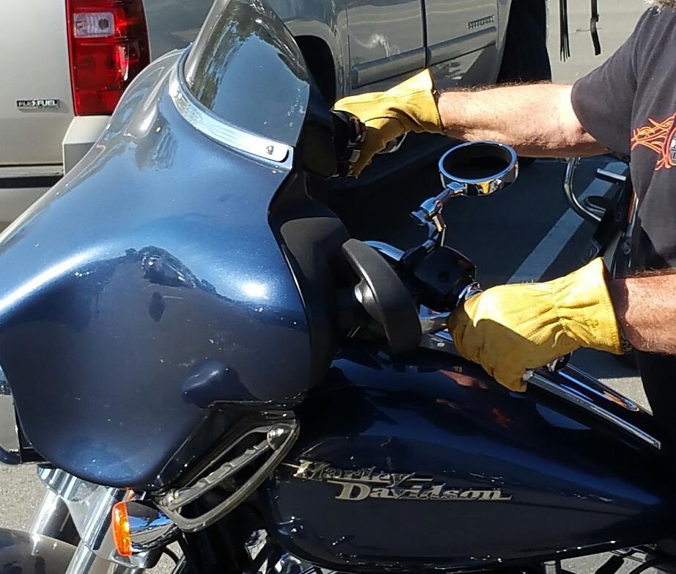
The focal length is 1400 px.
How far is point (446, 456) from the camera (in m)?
1.547
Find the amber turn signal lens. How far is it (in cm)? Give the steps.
Position in the image: (122, 529)
Opposite edges: (119, 502), (124, 556)
Span in pixels = √((124 − 119)² + (556 − 502)²) = 54 px
Actual span ≈ 6.0 cm
Depth = focal length × actual span ÷ span in pixels = 1400 × 6.0 ÷ 54 = 155.6 cm
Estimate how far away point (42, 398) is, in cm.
144.4
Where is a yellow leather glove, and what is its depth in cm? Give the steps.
Position in the image: (537, 323)
Opposite edges: (456, 345), (611, 304)
Span in pixels = √((611 − 456)² + (345 − 304)²) = 160 px
Actual span ≈ 18.0 cm
Depth = focal length × actual span ÷ span in pixels = 1400 × 18.0 ÷ 160 = 157.5 cm
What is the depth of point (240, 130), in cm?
151.3
